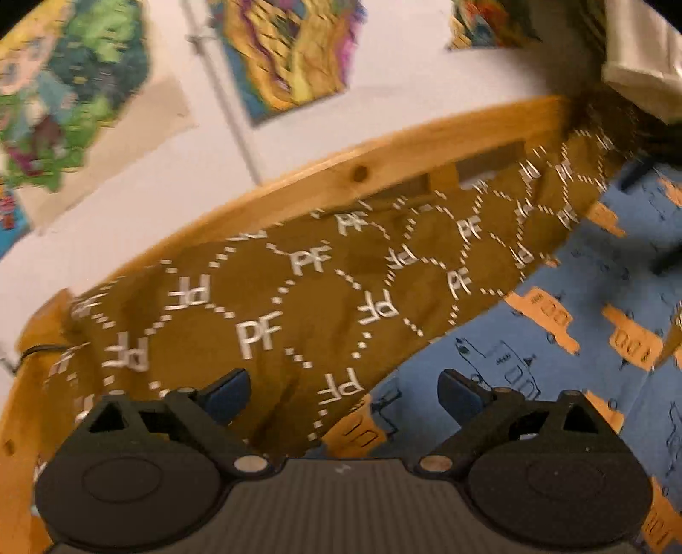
Give me the range from the camera to pixel (486, 54).
36.7 centimeters
Where in the image do you see any wall posters, and how far from the camera (in cm)?
(294, 51), 29.8 centimeters
From the camera, how far is pixel (567, 441)?
5.5 centimeters
